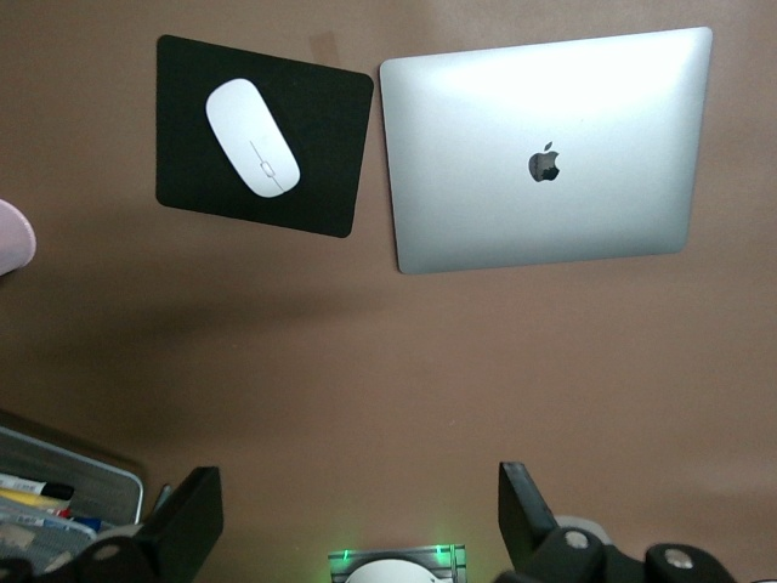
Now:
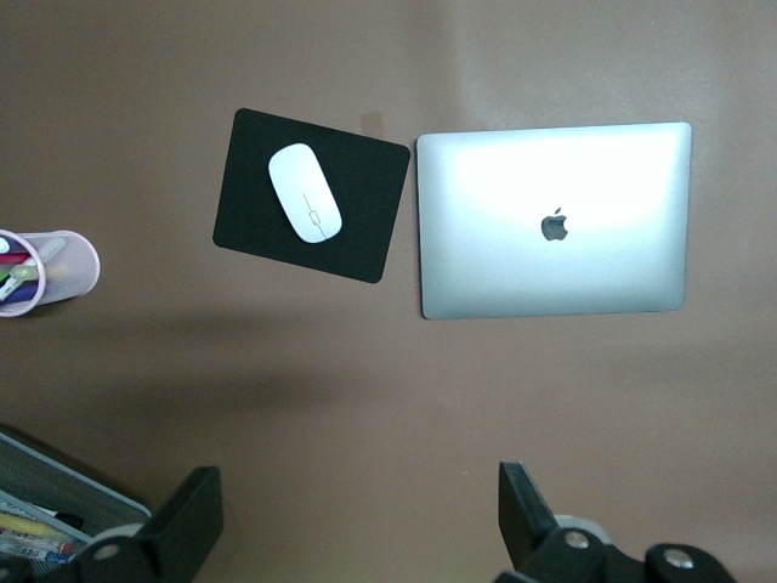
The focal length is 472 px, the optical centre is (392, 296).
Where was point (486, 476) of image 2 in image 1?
[475, 425]
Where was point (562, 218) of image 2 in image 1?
[553, 154]
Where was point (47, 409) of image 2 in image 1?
[14, 385]
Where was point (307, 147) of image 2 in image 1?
[249, 83]
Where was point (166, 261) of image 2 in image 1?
[108, 226]
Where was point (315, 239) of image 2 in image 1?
[271, 194]
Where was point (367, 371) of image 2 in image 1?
[343, 330]
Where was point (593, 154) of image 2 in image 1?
[591, 75]
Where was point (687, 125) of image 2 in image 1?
[708, 30]
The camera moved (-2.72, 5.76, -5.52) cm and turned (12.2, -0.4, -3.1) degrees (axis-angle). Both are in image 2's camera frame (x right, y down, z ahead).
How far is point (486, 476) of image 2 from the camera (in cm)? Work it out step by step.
Match in image 1: (475, 425)
Lens distortion: small
Without the rotation = (475, 425) rotated by (-12.2, 0.4, 3.1) degrees = (475, 547)
Parallax in y = 547 - 476 = 71 px
Pixels from centre = 547 - 296 = 251 px
Depth = (focal length * move down - pixels from centre * move ahead) / parallax = (472 * 5.76 - 251 * (-5.52)) / 71 = (2718.72 - (-1385.52)) / 71 = 4104.24 / 71 = 57.8 cm
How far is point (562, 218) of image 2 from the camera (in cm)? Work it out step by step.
Match in image 1: (553, 154)
Lens distortion: small
Without the rotation = (553, 154) rotated by (-12.2, 0.4, 3.1) degrees = (555, 267)
Parallax in y = 267 - 218 = 49 px
Pixels from centre = 267 - 296 = -29 px
Depth = (focal length * move down - pixels from centre * move ahead) / parallax = (472 * 5.76 - (-29) * (-5.52)) / 49 = (2718.72 - 160.08) / 49 = 2558.64 / 49 = 52.2 cm
